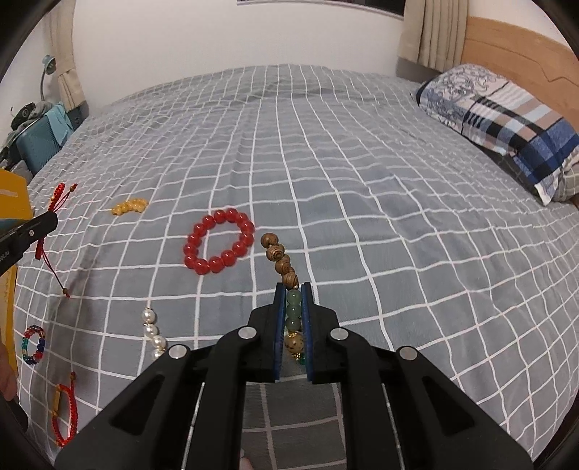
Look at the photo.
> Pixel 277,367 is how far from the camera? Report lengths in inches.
It's about 2.4 inches away.
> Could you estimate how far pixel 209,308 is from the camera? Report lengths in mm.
Its depth is about 161 millimeters.
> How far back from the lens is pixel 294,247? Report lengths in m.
Maybe 0.205 meters.
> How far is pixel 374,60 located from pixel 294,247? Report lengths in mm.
~1132 millimeters
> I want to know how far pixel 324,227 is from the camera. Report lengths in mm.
It's 222 millimeters away.
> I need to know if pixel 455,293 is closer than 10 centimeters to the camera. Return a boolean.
false
